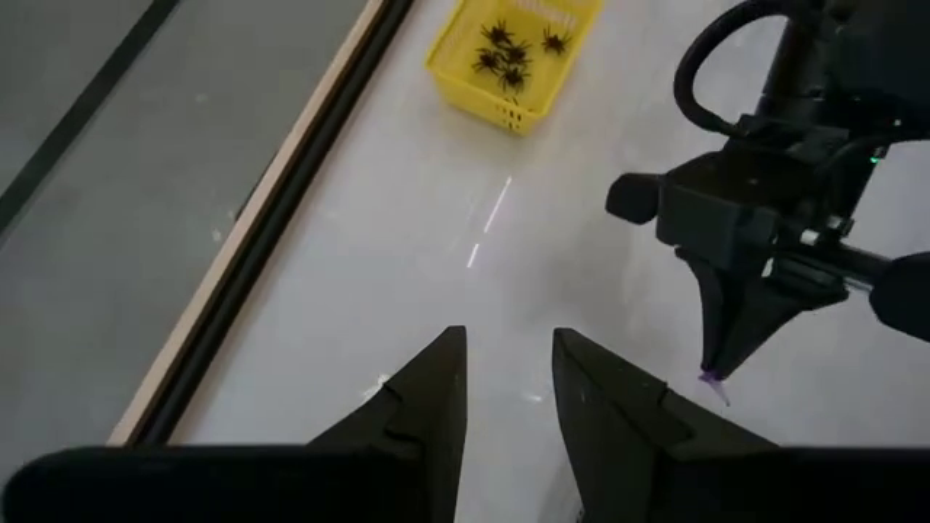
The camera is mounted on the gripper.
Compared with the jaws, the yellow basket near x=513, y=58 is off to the right.
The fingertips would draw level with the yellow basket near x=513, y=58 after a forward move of 40 centimeters.
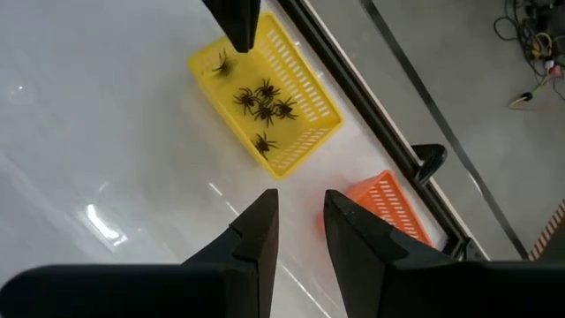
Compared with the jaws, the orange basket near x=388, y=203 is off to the right.
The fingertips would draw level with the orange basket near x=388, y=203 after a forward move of 25 centimeters.
